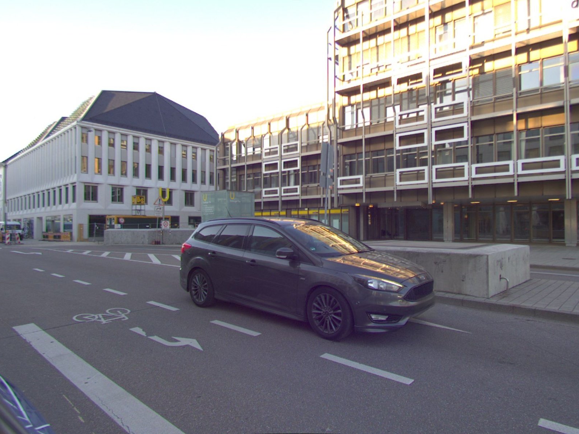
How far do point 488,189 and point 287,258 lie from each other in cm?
2211

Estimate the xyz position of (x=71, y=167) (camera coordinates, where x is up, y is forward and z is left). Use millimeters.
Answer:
(5560, 42591, 25220)

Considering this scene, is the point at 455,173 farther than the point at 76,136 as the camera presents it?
No

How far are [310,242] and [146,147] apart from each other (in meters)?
49.5

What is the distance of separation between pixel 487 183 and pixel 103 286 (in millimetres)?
21555

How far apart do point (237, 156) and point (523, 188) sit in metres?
27.7

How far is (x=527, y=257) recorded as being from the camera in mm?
7969

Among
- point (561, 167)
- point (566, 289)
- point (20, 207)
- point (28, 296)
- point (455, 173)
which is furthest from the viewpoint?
point (20, 207)

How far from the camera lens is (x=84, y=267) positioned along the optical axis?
12.4 m

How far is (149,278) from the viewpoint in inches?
368

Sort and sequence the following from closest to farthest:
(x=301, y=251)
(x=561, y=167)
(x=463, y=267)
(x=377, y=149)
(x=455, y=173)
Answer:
(x=301, y=251)
(x=463, y=267)
(x=561, y=167)
(x=455, y=173)
(x=377, y=149)

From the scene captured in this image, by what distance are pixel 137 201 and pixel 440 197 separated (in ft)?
102

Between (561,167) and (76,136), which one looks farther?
(76,136)

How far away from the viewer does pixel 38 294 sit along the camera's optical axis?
7.55 meters

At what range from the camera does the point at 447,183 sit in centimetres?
2337

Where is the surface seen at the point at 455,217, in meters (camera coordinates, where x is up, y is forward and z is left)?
(-0.02, 27.36, -12.70)

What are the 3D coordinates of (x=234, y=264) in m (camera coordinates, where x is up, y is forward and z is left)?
(-0.69, 5.39, 0.82)

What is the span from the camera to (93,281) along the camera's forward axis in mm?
9221

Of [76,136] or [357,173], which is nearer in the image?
[357,173]

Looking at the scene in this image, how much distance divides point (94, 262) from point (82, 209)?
3157cm

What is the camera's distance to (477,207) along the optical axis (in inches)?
1155

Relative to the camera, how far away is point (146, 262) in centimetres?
1365

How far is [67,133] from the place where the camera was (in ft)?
144
